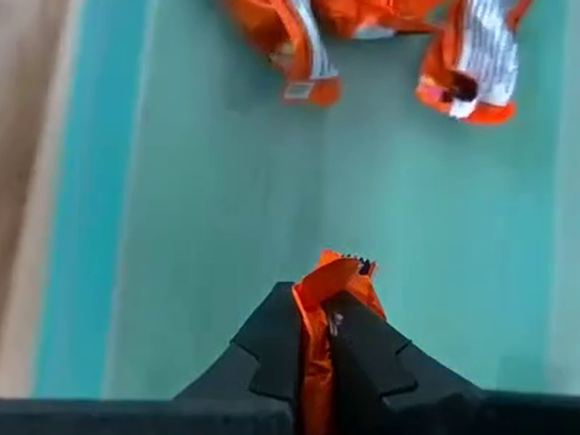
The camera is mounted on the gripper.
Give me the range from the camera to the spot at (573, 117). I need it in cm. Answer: Looks like 20.6 centimetres.
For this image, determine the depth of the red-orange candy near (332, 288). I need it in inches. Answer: That's 3.8 inches.
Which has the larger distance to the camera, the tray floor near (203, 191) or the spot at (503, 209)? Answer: The spot at (503, 209) is the farther one.
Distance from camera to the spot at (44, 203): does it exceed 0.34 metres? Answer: no
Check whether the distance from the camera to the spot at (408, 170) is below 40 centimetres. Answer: yes
